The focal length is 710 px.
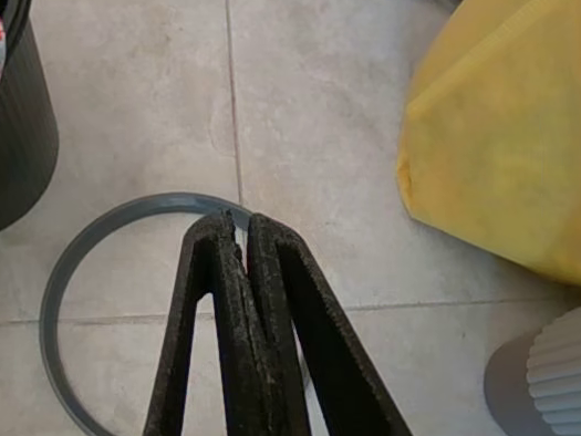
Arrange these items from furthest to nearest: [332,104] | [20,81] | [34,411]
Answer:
[332,104] > [34,411] > [20,81]

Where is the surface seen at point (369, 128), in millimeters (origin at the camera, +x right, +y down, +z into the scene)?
(75, -89, 745)

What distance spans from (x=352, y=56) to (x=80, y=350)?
1.344ft

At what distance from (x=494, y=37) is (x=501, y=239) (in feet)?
0.552

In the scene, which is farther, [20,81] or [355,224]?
[355,224]

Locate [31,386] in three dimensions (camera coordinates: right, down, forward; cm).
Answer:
(-24.0, 15.6, 61.7)

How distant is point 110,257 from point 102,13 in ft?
0.872

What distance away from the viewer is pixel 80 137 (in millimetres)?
699

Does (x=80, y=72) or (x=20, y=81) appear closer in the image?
(x=20, y=81)

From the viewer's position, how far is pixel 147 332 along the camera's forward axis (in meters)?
0.652

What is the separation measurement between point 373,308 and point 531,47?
0.882ft

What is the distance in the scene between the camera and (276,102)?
739mm

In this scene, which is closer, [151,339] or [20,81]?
[20,81]

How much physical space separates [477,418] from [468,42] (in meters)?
0.337

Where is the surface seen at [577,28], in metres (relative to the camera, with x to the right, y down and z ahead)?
(0.184, -0.123, 0.501)

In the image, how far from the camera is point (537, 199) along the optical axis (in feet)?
1.952

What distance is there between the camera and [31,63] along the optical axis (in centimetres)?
51.0

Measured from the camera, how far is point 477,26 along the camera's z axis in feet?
1.962

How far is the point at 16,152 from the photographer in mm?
554

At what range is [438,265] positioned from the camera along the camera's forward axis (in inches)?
28.08

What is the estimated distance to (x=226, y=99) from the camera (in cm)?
73.2

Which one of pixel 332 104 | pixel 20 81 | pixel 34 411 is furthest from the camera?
pixel 332 104

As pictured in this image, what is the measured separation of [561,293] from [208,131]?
1.252 ft
